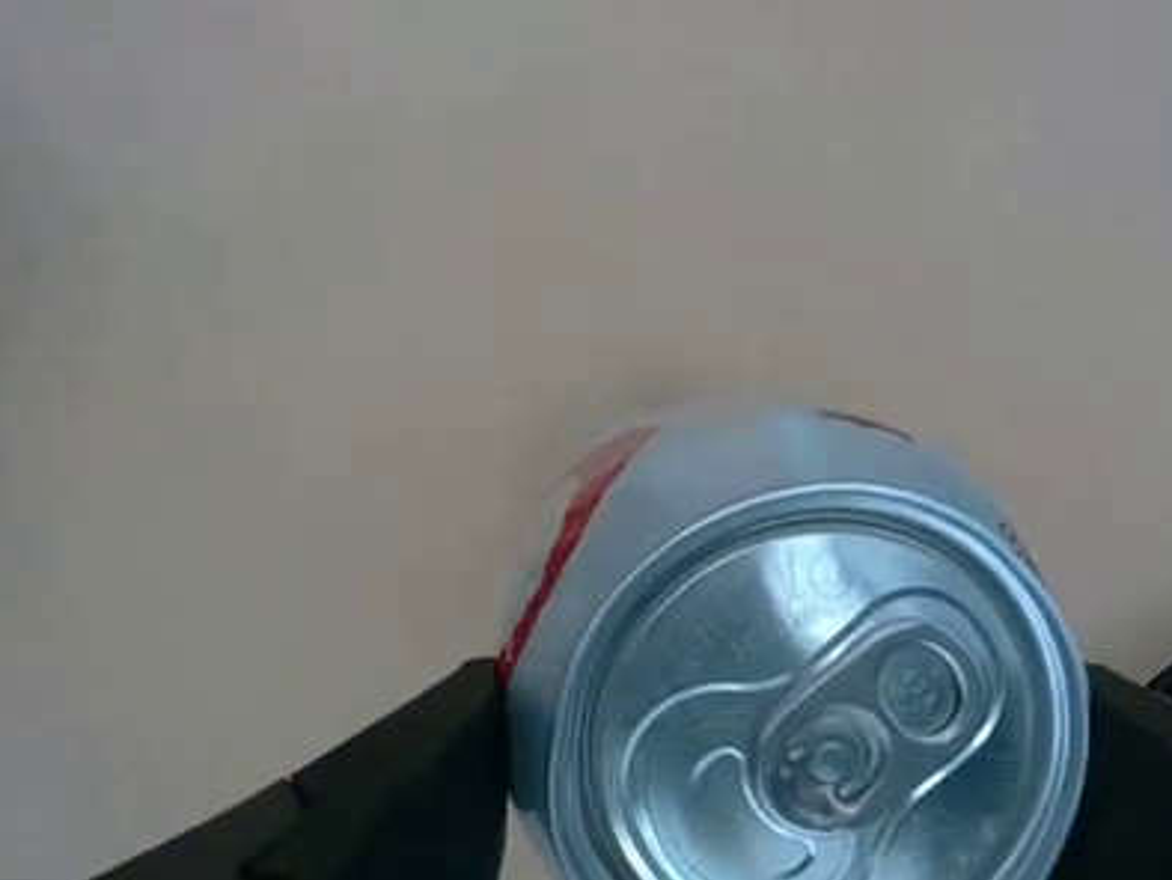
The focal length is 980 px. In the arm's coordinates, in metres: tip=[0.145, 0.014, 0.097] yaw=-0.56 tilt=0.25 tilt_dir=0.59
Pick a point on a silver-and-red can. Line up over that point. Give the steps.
Silver-and-red can: at (792, 741)
Where the gripper would land: (785, 706)
Offset right in the image ≈ -0.002 m
Offset up in the image ≈ 0.002 m
Image right, in the arm's axes = (cos(yaw), sin(yaw)) = (cos(-0.56), sin(-0.56)) = (0.847, -0.531)
Image up, in the arm's axes = (-sin(yaw), cos(yaw)) = (0.531, 0.847)
Move = offset right × image right + offset up × image up = -0.002 × (0.847, -0.531) + 0.002 × (0.531, 0.847) = (-0.001, 0.003) m
New position = tip + move = (0.145, 0.014) + (-0.001, 0.003) = (0.144, 0.017) m
Length of the move = √((-0.001)² + 0.003²) = 0.003 m
Lined up before moving (within 0.02 m)? 0.003 < 0.02, so yes
